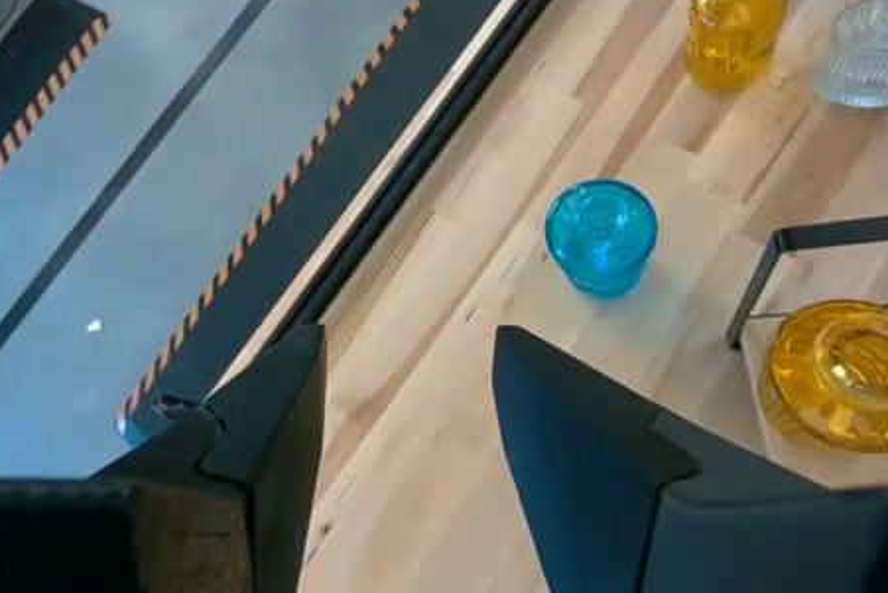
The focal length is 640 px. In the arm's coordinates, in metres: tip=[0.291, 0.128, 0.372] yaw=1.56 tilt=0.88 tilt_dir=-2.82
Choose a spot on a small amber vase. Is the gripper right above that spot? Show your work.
Small amber vase: at (739, 2)
Where the gripper would land: (589, 506)
Offset right in the picture ≈ 0.154 m
Offset up in the picture ≈ 0.306 m
Picture right, in the arm's axes = (cos(yaw), sin(yaw)) = (cos(1.56), sin(1.56)) = (0.011, 1.000)
Picture up, in the arm's axes = (-sin(yaw), cos(yaw)) = (-1.000, 0.011)
Move = offset right × picture right + offset up × picture up = 0.154 × (0.011, 1.000) + 0.306 × (-1.000, 0.011) = (-0.304, 0.157) m
Target = tip + move = (0.291, 0.128) + (-0.304, 0.157) = (-0.013, 0.285) m
Distance to move = √((-0.304)² + 0.157²) = 0.342 m
Lined up (within 0.02 m)? 0.342 ≥ 0.02, so no
